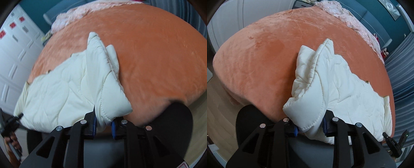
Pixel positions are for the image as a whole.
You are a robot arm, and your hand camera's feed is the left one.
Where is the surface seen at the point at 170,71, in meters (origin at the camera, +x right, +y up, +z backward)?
(0.170, 0.039, -0.152)

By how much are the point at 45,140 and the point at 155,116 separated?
182 millimetres

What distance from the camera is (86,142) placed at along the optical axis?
0.556 feet

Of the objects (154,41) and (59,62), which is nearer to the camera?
(154,41)

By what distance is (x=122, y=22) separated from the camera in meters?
0.345

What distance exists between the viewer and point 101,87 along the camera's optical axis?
0.362ft

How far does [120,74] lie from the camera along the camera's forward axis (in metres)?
0.200

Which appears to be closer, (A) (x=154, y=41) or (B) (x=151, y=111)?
(B) (x=151, y=111)

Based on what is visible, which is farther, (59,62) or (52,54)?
(52,54)

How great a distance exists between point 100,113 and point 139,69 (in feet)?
0.498

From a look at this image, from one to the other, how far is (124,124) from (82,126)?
42mm

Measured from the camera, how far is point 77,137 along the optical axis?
0.178 ft

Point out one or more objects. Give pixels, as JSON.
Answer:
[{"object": "white panelled wardrobe", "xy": [15, 54]}]

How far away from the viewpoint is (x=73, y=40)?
433 millimetres

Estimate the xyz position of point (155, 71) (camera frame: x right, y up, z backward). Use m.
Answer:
(0.128, 0.039, -0.169)

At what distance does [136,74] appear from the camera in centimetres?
18.5

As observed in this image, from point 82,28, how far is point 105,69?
2.010 ft

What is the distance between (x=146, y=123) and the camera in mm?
136
